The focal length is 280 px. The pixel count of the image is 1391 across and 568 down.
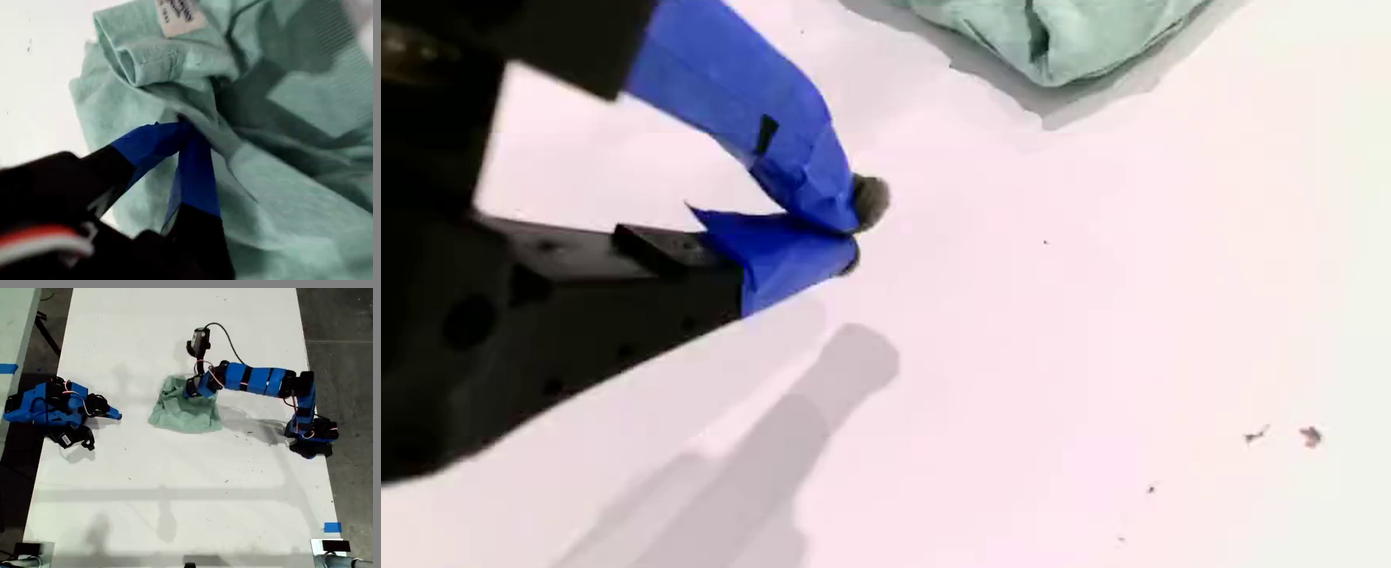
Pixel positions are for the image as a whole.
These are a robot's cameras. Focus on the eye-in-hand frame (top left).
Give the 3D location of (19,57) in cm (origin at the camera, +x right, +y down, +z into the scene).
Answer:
(-16.7, -8.4, 29.3)

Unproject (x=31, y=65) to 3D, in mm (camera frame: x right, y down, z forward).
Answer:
(-152, -73, 286)

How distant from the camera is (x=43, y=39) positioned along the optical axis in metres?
0.275

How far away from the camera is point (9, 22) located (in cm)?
30.0

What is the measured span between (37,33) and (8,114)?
9.3 cm

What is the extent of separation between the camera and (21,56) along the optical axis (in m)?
0.292

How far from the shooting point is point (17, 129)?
30.4 cm

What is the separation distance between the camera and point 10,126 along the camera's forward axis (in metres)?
0.309

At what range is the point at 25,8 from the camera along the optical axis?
0.926 feet

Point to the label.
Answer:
(175, 14)

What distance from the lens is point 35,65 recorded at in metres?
0.284

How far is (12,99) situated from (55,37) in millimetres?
87

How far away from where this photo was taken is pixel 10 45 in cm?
30.0

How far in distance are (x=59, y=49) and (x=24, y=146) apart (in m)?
0.110

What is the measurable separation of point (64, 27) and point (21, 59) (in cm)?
6.6
